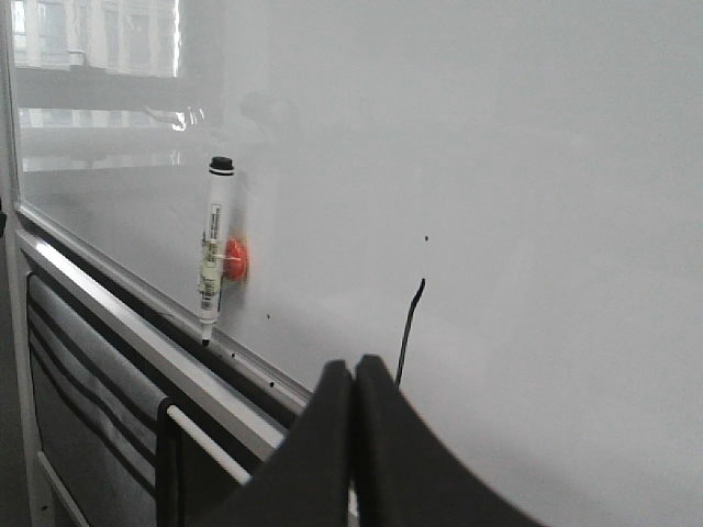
Q: What's the depth to pixel 278,452? Round it. Say it as you would aloud.
A: Eight centimetres.
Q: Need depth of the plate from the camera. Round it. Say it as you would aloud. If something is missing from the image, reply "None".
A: None
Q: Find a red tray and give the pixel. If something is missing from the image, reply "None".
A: None
Q: Point to a stroke. If something is missing from the image, reply "None".
A: 406,331
